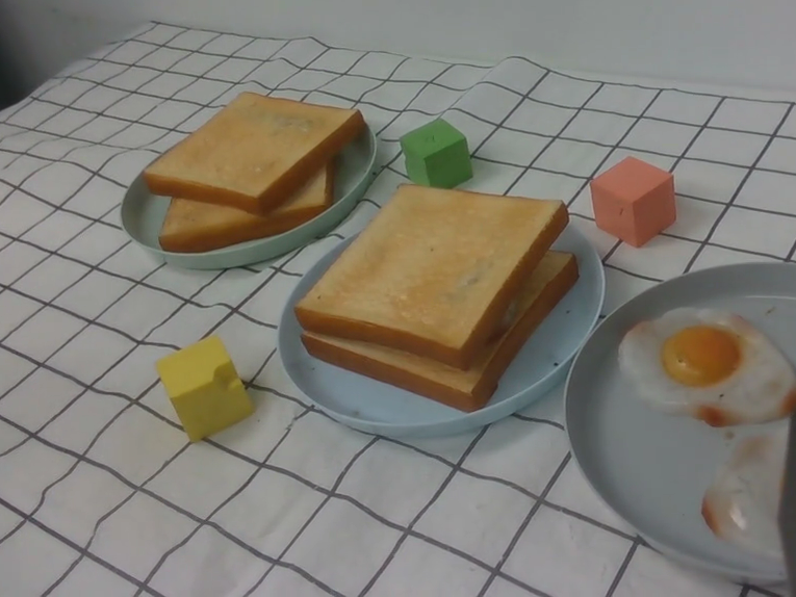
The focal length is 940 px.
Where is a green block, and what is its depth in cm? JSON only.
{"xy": [436, 151], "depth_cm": 63.6}
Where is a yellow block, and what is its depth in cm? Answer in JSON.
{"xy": [200, 380], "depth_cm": 49.8}
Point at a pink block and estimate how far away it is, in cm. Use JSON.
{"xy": [635, 187], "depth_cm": 55.7}
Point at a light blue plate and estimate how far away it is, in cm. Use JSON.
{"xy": [362, 403], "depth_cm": 50.7}
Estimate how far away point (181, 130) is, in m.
0.817
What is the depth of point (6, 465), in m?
0.528
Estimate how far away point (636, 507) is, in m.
0.420
